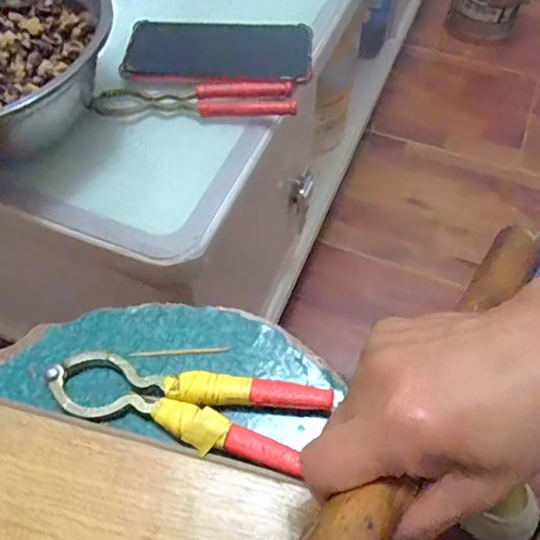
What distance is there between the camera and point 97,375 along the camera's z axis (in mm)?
315

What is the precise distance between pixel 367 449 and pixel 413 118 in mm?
1001

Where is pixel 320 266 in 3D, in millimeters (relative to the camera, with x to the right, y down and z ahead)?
(84, -6, 883)

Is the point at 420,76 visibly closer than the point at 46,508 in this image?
No

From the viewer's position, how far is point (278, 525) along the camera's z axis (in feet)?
0.834

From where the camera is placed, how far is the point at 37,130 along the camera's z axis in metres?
0.393

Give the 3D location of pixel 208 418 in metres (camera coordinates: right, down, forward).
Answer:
(-0.033, 0.080, 0.284)

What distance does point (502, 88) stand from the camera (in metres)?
1.155

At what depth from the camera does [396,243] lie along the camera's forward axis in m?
0.903

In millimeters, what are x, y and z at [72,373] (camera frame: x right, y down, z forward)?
(-116, 61, 310)

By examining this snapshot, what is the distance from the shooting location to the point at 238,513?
257 mm

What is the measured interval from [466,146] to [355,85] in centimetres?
26.5

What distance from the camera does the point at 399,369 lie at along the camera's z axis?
0.198 metres

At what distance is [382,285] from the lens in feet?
2.870

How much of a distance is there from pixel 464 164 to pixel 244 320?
0.827 m

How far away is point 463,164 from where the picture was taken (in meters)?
1.021

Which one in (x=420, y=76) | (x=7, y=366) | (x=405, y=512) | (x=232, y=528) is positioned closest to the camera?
(x=405, y=512)

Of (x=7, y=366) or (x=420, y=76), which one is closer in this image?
(x=7, y=366)

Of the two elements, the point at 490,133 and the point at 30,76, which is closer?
the point at 30,76

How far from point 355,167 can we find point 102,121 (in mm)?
660

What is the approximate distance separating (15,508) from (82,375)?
79 millimetres

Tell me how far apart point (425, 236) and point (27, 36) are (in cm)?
71.7

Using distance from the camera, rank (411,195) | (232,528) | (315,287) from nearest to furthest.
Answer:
(232,528) → (315,287) → (411,195)
